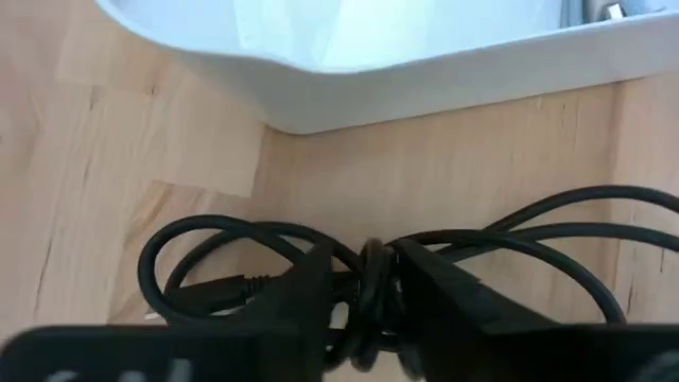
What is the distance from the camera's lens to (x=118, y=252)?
0.428 ft

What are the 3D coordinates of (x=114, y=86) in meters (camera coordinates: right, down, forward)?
(-0.090, -0.043, 0.136)

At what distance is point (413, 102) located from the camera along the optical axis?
0.383 ft

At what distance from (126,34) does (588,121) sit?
0.615 ft

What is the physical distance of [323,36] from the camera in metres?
0.14

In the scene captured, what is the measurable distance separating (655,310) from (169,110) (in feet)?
0.66

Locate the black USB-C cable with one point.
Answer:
[194,258]

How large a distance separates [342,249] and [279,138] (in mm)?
50

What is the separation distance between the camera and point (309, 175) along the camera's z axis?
0.433ft

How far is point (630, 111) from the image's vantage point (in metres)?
0.13

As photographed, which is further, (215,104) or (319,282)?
(215,104)

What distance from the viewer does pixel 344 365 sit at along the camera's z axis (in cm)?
12.4

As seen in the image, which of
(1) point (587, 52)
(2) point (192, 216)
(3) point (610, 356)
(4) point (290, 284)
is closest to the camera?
(3) point (610, 356)

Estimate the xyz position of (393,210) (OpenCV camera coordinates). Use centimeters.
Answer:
(2.1, 0.7, 13.0)

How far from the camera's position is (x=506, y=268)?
0.420 ft

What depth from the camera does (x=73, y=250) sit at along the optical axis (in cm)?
13.1

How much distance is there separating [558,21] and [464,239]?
0.10 metres

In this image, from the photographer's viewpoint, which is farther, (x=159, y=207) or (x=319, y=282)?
(x=159, y=207)
